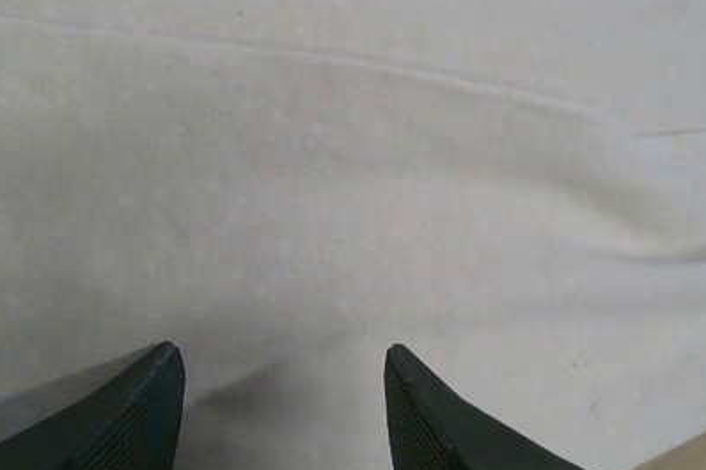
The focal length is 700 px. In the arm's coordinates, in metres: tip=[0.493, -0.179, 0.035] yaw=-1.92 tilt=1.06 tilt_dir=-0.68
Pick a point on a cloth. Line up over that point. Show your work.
Cloth: pixel (286, 109)
Spot straight below the gripper: (247, 358)
Error right in the image ≈ 0.008 m
Error up in the image ≈ 0.060 m
Image right, in the arm's axes = (cos(yaw), sin(yaw)) = (cos(-1.92), sin(-1.92)) = (-0.342, -0.940)
Image up, in the arm's axes = (-sin(yaw), cos(yaw)) = (0.940, -0.342)
Move = error right × image right + error up × image up = 0.008 × (-0.342, -0.940) + 0.060 × (0.940, -0.342) = (0.054, -0.028) m
Goal = tip + move = (0.493, -0.179) + (0.054, -0.028) = (0.547, -0.207) m
Length of the move = √(0.054² + (-0.028)²) = 0.061 m
Already lined up (within 0.02 m)? 0.061 ≥ 0.02, so no
